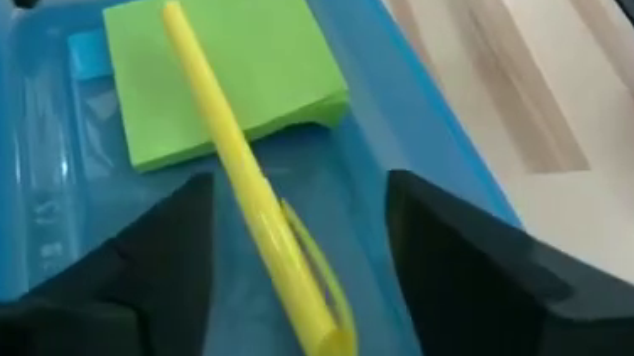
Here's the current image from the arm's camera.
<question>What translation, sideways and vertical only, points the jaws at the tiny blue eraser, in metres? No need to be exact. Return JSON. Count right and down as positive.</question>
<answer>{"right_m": -0.08, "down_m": 0.00}</answer>
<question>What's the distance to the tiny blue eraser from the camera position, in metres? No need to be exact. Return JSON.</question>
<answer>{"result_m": 0.22}</answer>
